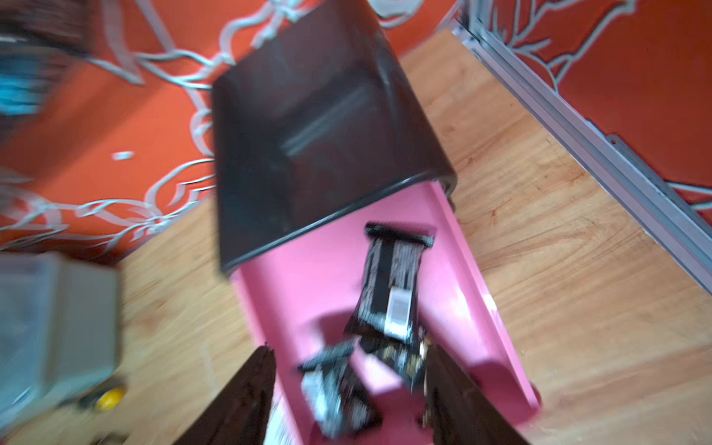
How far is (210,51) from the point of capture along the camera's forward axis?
338 mm

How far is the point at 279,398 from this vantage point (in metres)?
0.198

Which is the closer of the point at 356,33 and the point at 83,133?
the point at 356,33

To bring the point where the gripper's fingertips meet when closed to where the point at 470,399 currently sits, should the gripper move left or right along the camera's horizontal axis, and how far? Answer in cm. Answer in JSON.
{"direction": "right", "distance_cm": 3.2}

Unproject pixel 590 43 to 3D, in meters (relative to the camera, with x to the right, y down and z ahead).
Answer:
(0.273, -0.182, 0.280)

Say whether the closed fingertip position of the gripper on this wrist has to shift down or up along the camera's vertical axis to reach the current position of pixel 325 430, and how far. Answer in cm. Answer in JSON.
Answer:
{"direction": "down", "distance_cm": 9.9}

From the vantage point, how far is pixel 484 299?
158 millimetres

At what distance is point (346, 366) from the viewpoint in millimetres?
194

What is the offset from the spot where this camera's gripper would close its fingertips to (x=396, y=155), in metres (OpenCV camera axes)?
(0.031, -0.089, 0.069)

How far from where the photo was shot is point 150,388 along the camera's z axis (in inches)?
16.23

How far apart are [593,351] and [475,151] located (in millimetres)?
229

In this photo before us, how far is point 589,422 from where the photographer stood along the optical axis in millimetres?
222

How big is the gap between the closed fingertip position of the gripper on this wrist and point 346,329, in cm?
10.0

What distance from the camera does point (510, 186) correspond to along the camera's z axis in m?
0.302

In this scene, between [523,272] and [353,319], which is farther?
[523,272]

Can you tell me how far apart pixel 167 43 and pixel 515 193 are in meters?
0.461

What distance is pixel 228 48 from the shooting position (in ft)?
1.141

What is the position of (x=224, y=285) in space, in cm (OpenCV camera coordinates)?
(-21.0, 10.7, 42.1)

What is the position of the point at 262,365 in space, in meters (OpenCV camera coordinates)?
(-0.029, 0.047, 0.085)

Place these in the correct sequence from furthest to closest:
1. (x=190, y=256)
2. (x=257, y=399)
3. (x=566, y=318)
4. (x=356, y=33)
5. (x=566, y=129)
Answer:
(x=190, y=256), (x=566, y=129), (x=566, y=318), (x=356, y=33), (x=257, y=399)

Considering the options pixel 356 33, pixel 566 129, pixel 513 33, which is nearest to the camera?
pixel 356 33

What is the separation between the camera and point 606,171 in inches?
12.12

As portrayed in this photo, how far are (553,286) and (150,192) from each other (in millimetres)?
641

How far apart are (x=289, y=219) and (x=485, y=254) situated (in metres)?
0.234

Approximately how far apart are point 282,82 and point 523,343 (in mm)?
343

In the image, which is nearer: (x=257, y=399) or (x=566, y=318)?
(x=257, y=399)

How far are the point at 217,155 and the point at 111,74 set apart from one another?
203 mm
